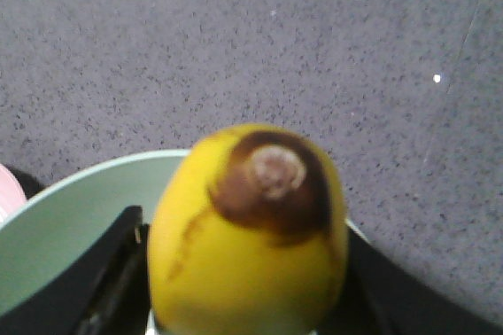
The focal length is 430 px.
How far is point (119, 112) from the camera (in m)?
0.366
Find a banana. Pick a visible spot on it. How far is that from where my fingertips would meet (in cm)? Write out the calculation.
Where the fingertips would meet: pixel (228, 236), depth ≈ 11.7 cm
Banana: pixel (248, 254), depth ≈ 6.7 cm
Ahead = object depth − fingertip depth = 6.7 − 11.7 = -5.0 cm
Right of the fingertips ≈ 0.2 cm
Down from the fingertips ≈ -1.1 cm
Total distance = √(ahead² + right² + down²) = √((-5.0)² + 0.2² + (-1.1)²) = 5.1 cm
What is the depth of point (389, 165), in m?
0.287
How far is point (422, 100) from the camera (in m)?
0.313
